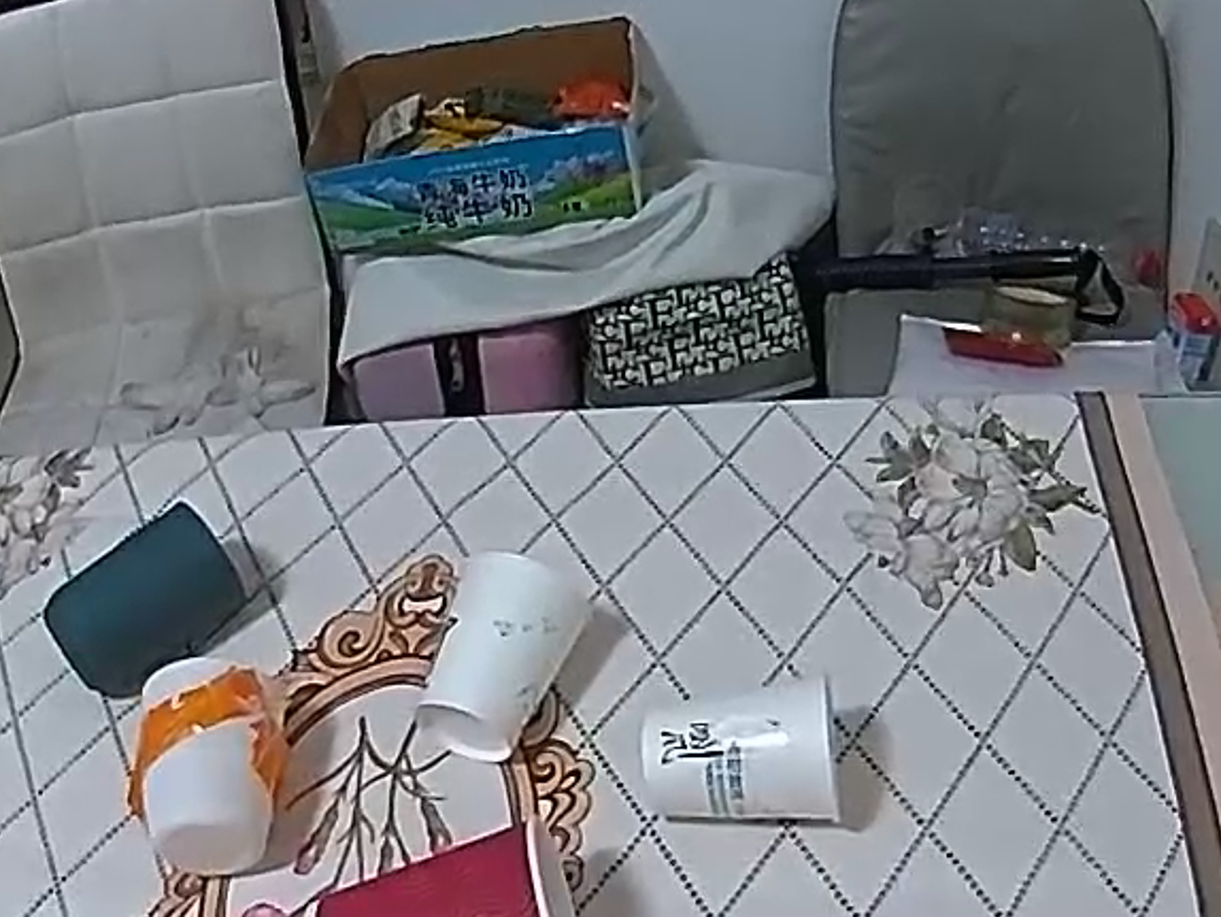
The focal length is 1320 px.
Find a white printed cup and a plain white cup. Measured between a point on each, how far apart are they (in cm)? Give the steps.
White printed cup: pixel (741, 747), depth: about 60.1 cm
Plain white cup: pixel (500, 652), depth: about 65.3 cm
Gap in the image plane: about 12.4 cm
Depth gap = 65.3 - 60.1 = 5.2 cm
Straight-line distance = sqrt(gap in the image plane^2 + depth gap^2) = sqrt(12.4^2 + 5.2^2) = 13.4 cm
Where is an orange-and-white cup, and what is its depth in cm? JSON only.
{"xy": [209, 779], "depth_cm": 60.1}
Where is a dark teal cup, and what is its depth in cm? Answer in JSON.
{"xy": [139, 594], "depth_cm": 69.3}
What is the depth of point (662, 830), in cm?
64.4
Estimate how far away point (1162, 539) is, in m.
0.763
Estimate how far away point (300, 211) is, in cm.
140.4
